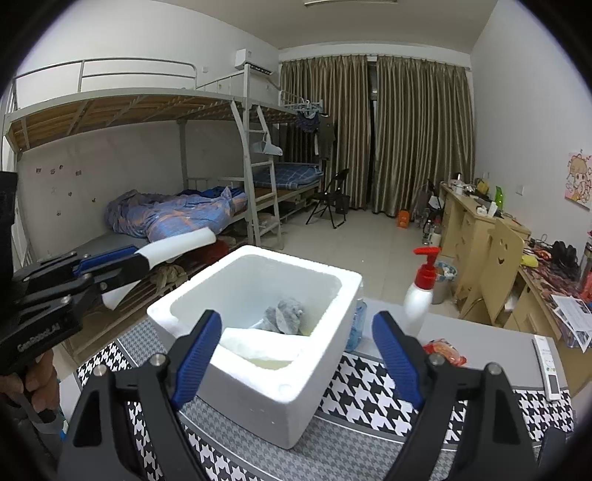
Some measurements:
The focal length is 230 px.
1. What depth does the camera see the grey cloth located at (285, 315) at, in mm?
283 mm.
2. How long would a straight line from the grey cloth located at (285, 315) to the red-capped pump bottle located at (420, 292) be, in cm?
17.5 cm.
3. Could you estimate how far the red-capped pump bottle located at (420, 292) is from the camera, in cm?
25.2 cm.
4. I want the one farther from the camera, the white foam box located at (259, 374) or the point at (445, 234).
The point at (445, 234).
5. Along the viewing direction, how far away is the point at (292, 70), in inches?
122.2 in.
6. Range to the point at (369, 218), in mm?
3343 mm.
